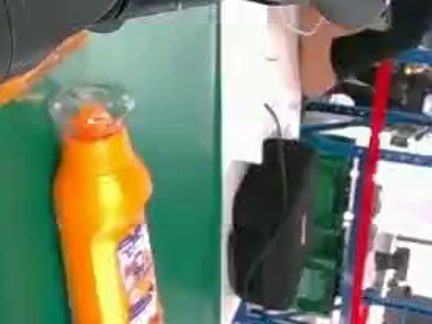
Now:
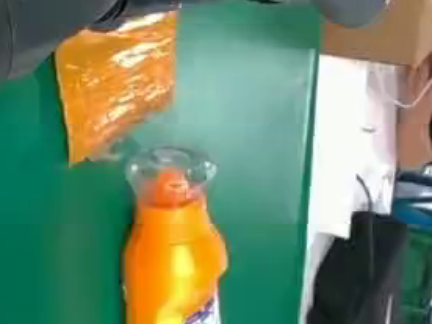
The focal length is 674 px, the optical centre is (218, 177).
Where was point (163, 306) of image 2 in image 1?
[96, 232]
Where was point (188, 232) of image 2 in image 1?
[113, 162]
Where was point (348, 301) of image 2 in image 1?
[264, 224]
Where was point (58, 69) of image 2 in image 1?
out of view
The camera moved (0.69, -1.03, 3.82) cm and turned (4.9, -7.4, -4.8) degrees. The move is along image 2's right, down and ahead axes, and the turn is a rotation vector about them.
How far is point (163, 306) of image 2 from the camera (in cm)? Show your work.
Match in image 1: (96, 232)
Lens distortion: small
With the camera's turn undone = (96, 232) rotated by (-4.9, 7.4, 4.8) degrees = (177, 283)
Disparity in y = 283 − 306 = -23 px
Pixels from centre = 283 − 177 = 106 px
Depth = (focal length × move down − pixels from centre × move ahead) / disparity = (674 × (-1.03) − 106 × 3.82) / (-23) = (-694.22 − 404.92) / (-23) = -1099.14 / (-23) = 47.8 cm
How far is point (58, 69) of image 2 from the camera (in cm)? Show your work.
Match in image 1: out of view, so can't triangulate
Depth ≈ 38.9 cm
